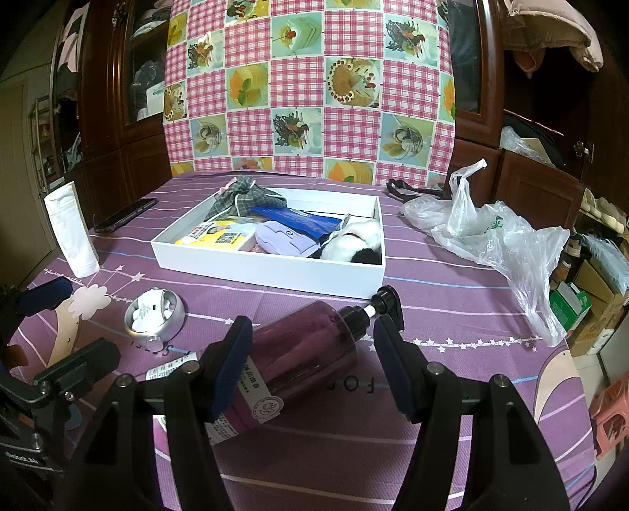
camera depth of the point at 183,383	0.06 m
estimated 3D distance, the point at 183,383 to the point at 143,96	0.95 m
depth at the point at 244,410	0.10 m
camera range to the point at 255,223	0.27 m
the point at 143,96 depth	0.54 m
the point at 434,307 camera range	0.21 m
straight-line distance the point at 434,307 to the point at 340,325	0.13 m
